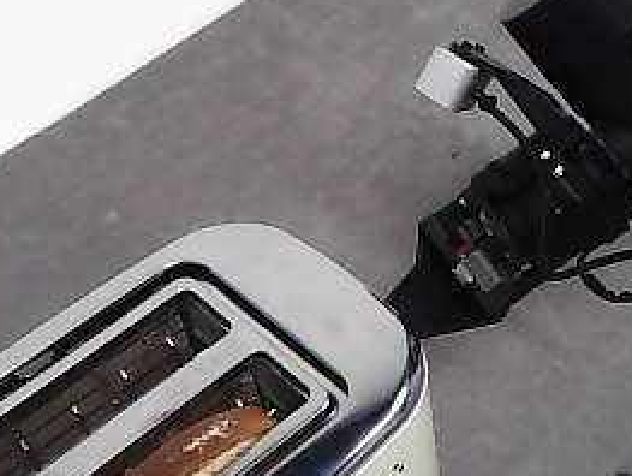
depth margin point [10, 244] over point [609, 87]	27.2 cm.
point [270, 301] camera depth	47.3 cm.
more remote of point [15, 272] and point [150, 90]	Point [150, 90].
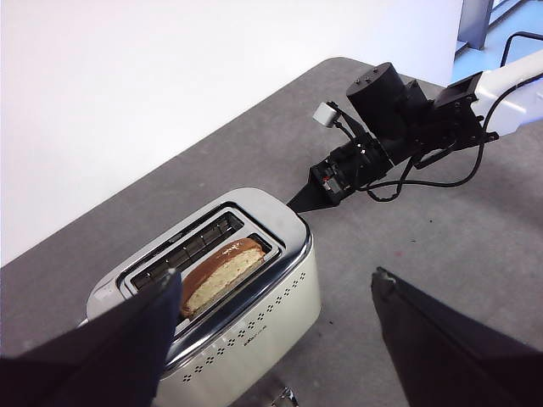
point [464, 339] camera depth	8.4 cm.
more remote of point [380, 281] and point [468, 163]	Point [468, 163].
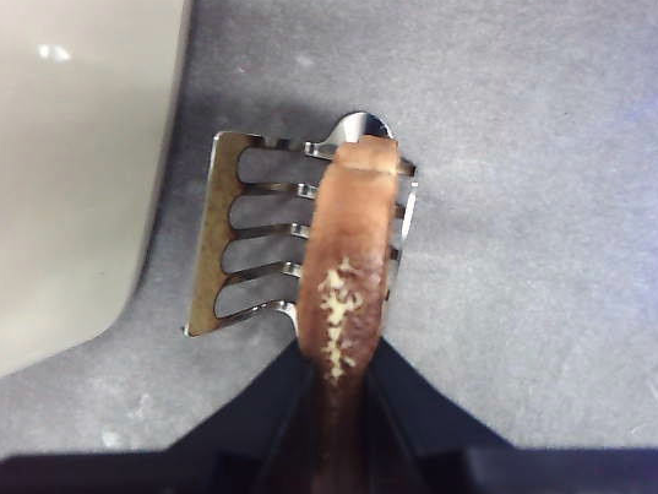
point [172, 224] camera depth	28.6 cm.
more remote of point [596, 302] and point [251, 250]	Point [251, 250].
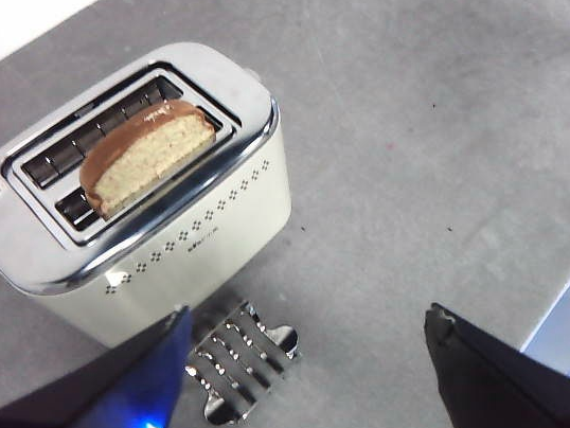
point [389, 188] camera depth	57.4 cm.
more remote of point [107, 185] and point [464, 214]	Point [464, 214].
